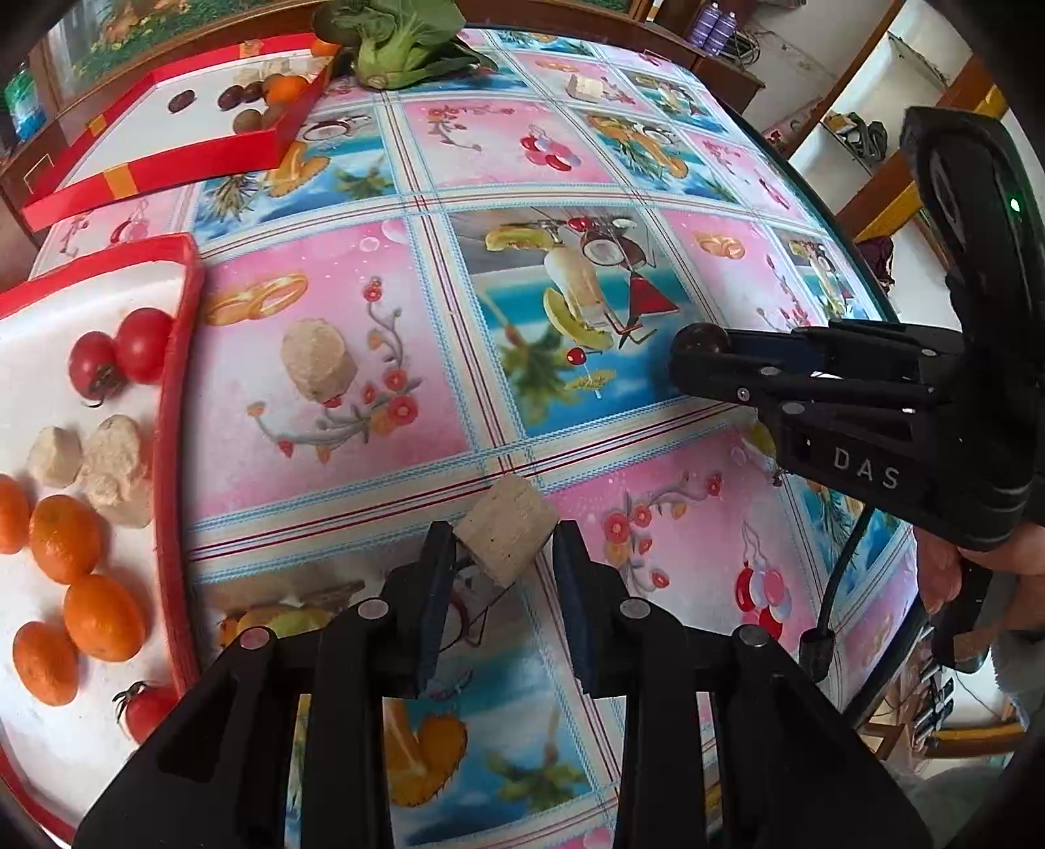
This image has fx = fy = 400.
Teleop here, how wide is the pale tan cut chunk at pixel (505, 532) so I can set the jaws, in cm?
~2.8 cm
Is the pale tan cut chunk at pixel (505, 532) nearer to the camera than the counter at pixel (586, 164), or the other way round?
the pale tan cut chunk
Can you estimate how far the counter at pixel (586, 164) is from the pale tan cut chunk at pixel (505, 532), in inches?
~10.0 in
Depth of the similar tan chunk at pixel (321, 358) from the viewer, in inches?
~5.1 in
